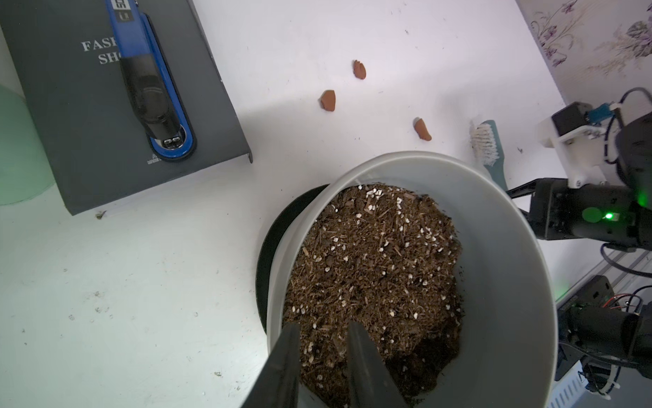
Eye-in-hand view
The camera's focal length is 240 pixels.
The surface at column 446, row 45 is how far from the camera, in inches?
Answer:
16.4 in
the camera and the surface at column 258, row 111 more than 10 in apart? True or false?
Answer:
True
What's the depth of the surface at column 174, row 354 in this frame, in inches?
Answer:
9.8 in
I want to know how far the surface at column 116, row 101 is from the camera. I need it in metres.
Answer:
0.233 m
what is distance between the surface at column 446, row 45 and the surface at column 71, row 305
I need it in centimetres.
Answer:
61.3 cm
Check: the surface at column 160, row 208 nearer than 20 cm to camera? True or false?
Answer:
False
